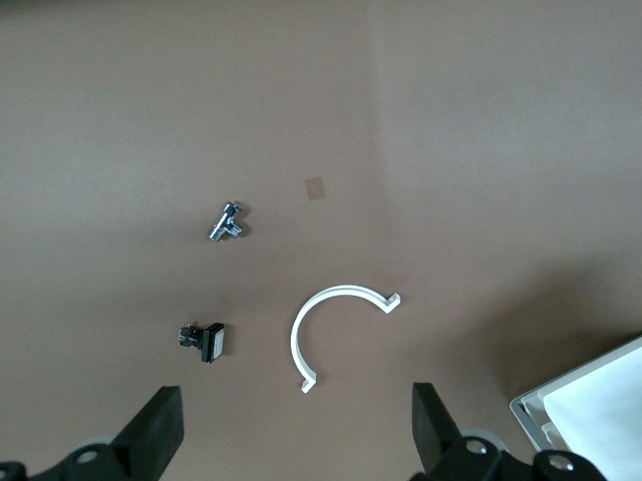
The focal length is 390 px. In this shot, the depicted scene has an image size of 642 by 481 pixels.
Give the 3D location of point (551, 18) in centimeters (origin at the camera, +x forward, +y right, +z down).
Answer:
(48.9, 28.8, -28.8)

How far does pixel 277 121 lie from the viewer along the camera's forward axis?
0.524 m

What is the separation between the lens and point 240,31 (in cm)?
50.7

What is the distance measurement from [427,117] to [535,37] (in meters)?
0.166

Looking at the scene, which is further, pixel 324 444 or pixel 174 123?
pixel 324 444

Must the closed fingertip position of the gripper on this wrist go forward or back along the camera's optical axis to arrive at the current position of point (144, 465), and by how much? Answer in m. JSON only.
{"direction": "back", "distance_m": 0.045}

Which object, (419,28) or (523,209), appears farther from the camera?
(523,209)

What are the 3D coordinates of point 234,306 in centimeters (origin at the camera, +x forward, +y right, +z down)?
(57.2, -13.2, 9.0)

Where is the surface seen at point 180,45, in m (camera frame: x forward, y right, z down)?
(0.513, -0.192, -0.266)

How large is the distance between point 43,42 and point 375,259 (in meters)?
0.538

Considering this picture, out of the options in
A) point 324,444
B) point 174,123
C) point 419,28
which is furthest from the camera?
point 324,444

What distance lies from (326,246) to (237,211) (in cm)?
13.4

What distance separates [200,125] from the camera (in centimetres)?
52.9

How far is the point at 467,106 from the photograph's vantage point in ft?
1.676

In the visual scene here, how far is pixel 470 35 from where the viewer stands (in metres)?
0.497

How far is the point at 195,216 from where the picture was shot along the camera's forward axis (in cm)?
55.1

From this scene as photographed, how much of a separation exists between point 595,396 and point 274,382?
0.446 m

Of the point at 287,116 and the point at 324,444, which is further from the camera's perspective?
the point at 324,444

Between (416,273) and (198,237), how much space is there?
1.037ft

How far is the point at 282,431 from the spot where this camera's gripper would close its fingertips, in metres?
0.498

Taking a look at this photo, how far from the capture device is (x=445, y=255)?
546 mm

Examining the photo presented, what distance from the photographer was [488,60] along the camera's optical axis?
19.71 inches

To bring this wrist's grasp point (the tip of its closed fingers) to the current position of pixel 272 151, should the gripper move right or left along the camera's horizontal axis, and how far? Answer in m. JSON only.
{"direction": "left", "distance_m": 0.060}

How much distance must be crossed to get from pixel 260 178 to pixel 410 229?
221 millimetres

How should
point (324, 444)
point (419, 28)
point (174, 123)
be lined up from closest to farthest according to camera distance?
point (419, 28), point (174, 123), point (324, 444)

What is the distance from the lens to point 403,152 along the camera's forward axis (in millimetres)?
524

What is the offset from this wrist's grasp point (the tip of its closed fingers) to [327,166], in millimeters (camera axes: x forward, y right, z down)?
(368, 15, -169)
